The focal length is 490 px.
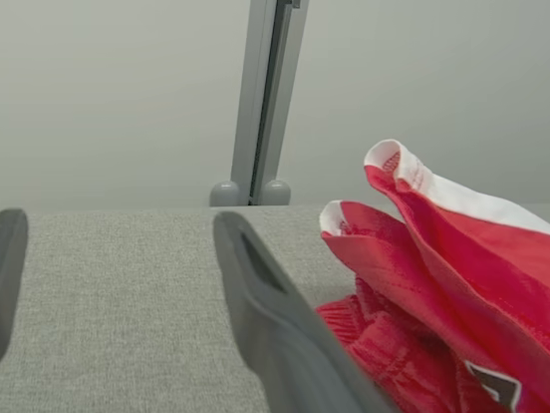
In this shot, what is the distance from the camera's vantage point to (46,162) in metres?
0.58

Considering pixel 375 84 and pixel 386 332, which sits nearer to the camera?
pixel 386 332

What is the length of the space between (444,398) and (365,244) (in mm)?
67

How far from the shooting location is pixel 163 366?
22.7cm

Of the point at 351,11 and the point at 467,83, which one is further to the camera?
the point at 467,83

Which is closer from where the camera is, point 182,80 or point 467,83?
point 182,80

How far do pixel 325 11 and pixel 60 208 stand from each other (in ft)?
1.35

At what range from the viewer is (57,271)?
27.9cm

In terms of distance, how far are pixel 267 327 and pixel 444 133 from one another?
68.2 centimetres

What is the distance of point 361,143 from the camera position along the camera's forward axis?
693 millimetres

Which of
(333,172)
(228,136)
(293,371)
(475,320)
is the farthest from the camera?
(333,172)

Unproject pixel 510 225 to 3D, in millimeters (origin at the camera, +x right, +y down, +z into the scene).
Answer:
(105, 9, 260)

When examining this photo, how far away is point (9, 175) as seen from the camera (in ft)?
1.89

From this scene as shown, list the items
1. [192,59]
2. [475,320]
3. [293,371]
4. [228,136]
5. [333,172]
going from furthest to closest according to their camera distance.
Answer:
[333,172] > [228,136] > [192,59] > [475,320] > [293,371]

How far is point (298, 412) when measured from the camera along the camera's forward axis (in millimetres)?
71

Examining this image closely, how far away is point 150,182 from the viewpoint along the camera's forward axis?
63.8 centimetres

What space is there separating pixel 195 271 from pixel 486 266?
0.15m

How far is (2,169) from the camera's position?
1.868 feet

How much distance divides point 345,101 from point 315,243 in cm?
35.1

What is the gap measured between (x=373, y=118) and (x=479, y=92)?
0.439 feet

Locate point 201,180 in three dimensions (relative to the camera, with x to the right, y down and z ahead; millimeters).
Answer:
(-96, -35, 658)

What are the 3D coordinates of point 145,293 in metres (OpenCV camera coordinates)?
(-0.071, 0.050, 0.271)

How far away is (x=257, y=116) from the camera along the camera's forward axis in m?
0.64
